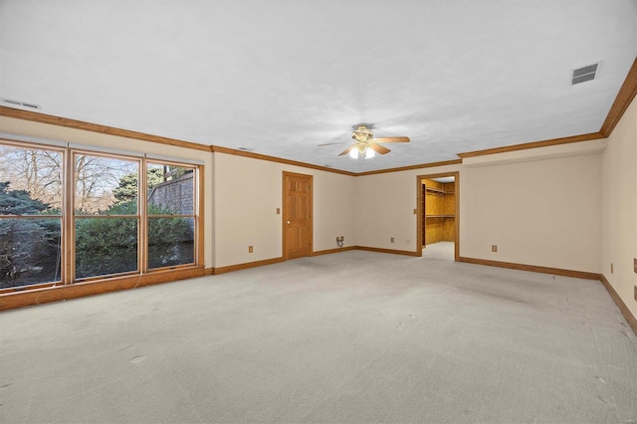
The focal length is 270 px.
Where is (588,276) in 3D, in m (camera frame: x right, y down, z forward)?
(4.37, 1.04, 4.40)

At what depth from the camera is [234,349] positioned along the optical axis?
2170mm

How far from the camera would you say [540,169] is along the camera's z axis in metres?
4.88

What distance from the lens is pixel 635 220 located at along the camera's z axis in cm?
254

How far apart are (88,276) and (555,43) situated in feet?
18.2

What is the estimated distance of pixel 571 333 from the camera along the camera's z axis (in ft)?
7.93

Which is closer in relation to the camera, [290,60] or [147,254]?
[290,60]

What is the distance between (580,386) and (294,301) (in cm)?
254

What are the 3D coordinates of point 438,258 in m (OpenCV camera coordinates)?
(2.82, 1.09, 6.41)

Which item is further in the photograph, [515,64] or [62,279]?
[62,279]

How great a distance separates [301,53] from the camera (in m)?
2.01

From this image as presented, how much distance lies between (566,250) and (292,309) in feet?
15.8

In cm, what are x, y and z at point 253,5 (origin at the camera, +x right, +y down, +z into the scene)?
(-37, -117, 155)

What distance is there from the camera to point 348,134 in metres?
4.02

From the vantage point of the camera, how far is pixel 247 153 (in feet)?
17.3

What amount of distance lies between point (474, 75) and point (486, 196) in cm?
389

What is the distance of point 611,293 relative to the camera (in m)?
3.50

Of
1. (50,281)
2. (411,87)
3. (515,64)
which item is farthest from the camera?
(50,281)

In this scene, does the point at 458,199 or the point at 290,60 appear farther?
the point at 458,199

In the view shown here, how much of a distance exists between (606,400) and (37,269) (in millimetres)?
5520

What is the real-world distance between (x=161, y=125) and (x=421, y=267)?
502 cm

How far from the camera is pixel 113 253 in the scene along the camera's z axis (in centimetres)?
410

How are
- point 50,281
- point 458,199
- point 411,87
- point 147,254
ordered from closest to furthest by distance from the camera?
point 411,87, point 50,281, point 147,254, point 458,199
